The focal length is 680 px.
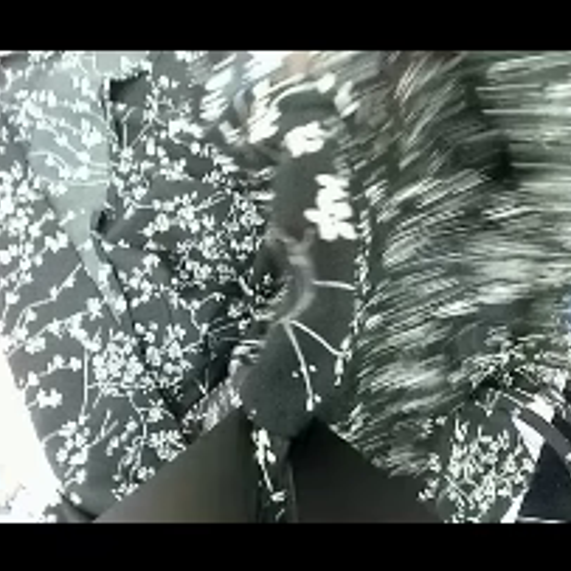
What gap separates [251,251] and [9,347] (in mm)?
162

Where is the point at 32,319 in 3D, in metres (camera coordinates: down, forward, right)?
(0.021, 0.418, -0.159)

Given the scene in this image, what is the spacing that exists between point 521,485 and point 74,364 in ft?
0.886

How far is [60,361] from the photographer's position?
399 mm

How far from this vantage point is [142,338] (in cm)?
40.5

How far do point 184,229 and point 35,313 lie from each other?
108 millimetres

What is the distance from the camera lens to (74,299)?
42.0cm

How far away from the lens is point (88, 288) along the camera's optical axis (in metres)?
0.423

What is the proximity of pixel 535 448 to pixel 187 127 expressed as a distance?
297 millimetres

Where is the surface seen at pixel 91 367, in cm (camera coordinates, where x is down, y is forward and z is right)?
(4.8, 39.4, -11.4)

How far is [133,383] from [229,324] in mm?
68

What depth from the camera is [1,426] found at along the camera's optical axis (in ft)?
1.347

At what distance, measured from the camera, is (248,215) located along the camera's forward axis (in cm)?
41.3

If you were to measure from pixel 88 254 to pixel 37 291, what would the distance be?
39 millimetres

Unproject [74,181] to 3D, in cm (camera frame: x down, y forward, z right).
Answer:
(-7.2, 46.1, -14.5)

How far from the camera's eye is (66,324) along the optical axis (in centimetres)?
41.0

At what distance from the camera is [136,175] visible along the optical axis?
44.9cm

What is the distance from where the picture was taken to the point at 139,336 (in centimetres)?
40.5
